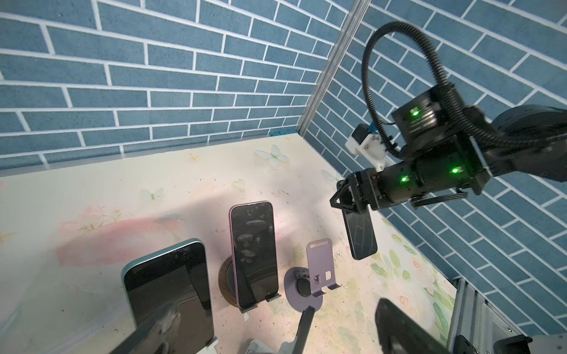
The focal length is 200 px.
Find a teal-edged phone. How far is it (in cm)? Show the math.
Location: (168, 290)
Opposite edges: (129, 303), (209, 294)
Apparent size = √((209 − 129)² + (303 − 294)²) = 81 px
True size ≈ 7.6 cm
Depth = focal length × true size / apparent size = 200 × 7.6 / 81 = 18.8 cm
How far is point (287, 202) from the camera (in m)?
0.528
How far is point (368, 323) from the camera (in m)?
0.402
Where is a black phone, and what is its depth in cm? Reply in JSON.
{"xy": [360, 235], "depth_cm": 38.5}
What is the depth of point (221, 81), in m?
0.479
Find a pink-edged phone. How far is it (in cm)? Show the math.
Location: (255, 255)
Opposite edges: (248, 203), (256, 305)
Apparent size = √((256 − 248)² + (305 − 203)²) = 102 px
True size ≈ 14.9 cm
Depth = focal length × true size / apparent size = 200 × 14.9 / 102 = 29.2 cm
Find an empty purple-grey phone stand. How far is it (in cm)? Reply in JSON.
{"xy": [319, 270], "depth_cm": 34.1}
